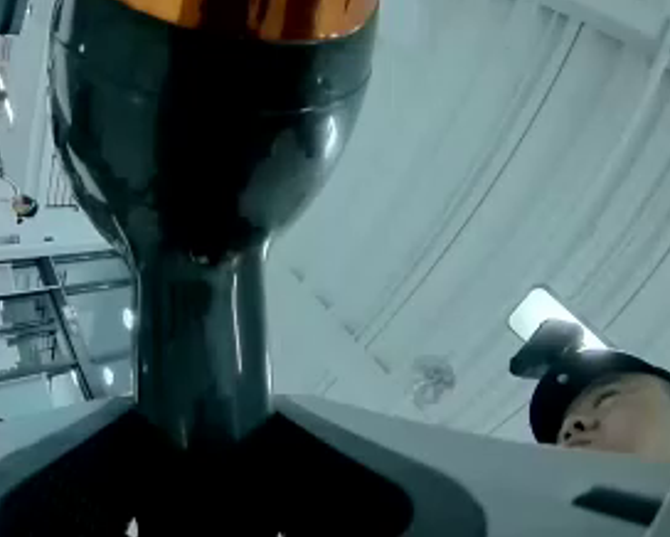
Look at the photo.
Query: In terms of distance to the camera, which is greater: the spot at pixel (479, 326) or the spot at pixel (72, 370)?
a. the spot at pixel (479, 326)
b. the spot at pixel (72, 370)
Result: b
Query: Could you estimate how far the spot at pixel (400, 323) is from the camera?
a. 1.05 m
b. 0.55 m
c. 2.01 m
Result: c
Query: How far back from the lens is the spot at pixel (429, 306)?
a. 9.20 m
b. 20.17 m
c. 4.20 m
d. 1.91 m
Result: d
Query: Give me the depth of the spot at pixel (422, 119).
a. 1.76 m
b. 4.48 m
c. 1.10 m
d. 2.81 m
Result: a
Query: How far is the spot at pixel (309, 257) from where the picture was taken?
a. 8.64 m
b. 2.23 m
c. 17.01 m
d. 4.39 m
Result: b
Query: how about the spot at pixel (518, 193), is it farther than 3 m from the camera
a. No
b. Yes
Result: a
